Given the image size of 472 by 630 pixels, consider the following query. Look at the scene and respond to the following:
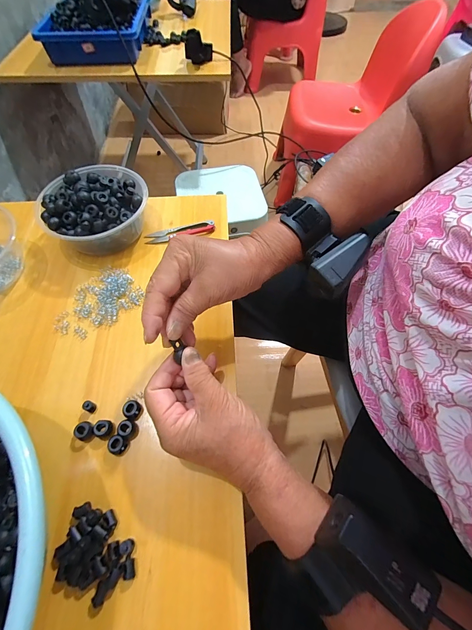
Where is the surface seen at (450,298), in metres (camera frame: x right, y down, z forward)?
(0.129, -0.010, 0.174)

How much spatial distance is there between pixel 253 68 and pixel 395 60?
3.223 ft

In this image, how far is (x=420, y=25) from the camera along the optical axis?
811mm

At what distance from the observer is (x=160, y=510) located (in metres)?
0.265

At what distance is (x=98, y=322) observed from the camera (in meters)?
0.348

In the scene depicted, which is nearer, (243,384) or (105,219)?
(105,219)

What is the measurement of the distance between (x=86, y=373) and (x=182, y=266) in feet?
0.600

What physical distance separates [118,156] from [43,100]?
408mm

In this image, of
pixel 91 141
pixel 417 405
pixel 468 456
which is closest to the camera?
pixel 468 456

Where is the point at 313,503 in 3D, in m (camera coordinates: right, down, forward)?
(0.058, 0.141, 0.222)

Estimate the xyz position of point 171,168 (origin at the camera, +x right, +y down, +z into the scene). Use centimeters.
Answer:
(-29.5, -67.4, 128.6)

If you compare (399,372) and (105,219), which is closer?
(399,372)

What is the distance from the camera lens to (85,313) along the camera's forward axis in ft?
1.163

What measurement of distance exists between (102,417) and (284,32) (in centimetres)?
195.4

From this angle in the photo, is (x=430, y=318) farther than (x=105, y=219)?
No

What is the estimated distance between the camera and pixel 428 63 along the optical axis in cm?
83.1

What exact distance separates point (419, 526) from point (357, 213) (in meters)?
0.307

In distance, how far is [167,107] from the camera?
1096mm

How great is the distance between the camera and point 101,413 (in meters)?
0.300

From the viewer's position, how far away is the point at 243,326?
1.569 feet

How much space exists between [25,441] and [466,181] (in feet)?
1.142

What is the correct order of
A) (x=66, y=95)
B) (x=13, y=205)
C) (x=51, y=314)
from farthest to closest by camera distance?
(x=66, y=95), (x=13, y=205), (x=51, y=314)

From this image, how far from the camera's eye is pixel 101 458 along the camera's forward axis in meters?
0.282
